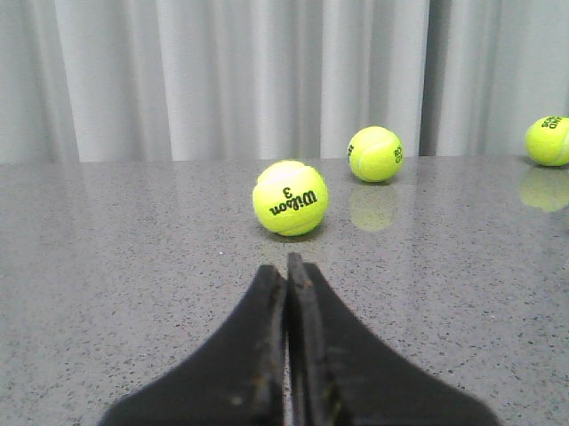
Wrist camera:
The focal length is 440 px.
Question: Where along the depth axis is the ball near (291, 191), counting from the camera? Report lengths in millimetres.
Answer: Looking through the camera, the ball near (291, 191) is about 359 mm away.

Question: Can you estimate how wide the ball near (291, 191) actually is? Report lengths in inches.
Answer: To grasp the ball near (291, 191), the gripper must open about 2.5 in.

